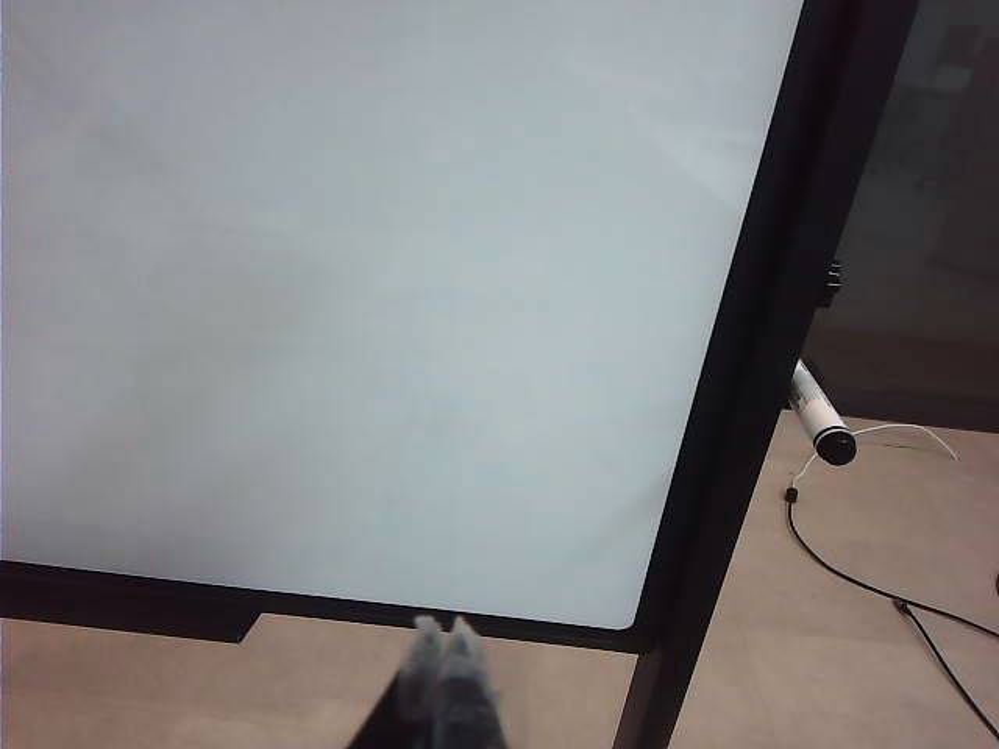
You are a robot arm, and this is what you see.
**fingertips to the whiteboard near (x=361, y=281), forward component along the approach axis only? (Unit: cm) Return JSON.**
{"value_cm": 23.9}

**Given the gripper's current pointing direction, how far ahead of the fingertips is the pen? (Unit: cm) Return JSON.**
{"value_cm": 19.3}

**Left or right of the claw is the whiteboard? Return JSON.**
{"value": "left"}

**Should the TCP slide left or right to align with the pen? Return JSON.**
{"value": "right"}

